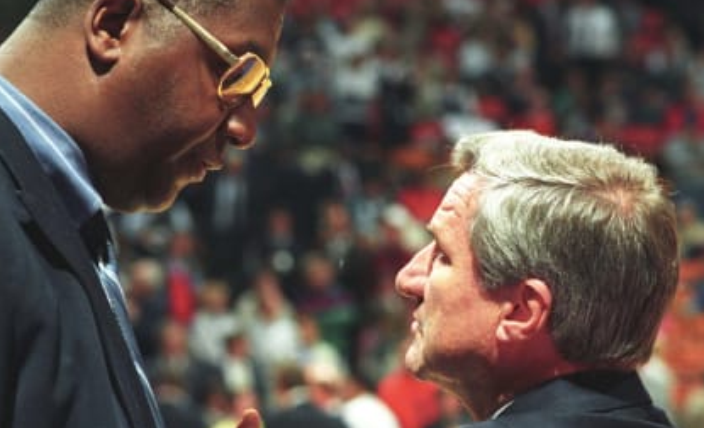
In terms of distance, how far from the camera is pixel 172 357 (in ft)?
36.3

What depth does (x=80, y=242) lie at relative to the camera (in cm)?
186

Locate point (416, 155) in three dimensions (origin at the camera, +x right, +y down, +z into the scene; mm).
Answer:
(602, -547, 16076)

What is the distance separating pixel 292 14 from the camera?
1678 centimetres

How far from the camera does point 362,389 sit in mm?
9264

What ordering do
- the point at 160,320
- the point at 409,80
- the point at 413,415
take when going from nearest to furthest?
1. the point at 413,415
2. the point at 160,320
3. the point at 409,80

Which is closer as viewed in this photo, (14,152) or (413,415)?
(14,152)

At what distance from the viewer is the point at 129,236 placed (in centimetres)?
1282

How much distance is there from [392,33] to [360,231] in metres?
3.83

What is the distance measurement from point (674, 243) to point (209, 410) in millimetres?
8680

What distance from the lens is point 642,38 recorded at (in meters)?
19.2

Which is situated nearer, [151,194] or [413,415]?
[151,194]

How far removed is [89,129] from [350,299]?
11.4 m

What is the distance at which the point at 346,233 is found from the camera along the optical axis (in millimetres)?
13824

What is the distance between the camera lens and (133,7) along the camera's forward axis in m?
1.93

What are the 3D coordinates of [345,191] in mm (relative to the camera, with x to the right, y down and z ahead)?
(-57, -193, 14491)

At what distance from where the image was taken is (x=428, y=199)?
14535 mm

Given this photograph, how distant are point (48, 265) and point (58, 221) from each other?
0.20 feet

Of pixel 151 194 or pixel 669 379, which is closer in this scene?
pixel 151 194

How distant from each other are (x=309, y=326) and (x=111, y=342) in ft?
34.5

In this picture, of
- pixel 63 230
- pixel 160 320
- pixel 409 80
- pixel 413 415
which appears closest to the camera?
pixel 63 230

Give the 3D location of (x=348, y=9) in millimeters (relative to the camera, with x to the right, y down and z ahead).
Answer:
(-35, -2116, 17802)

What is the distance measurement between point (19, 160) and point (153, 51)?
22cm
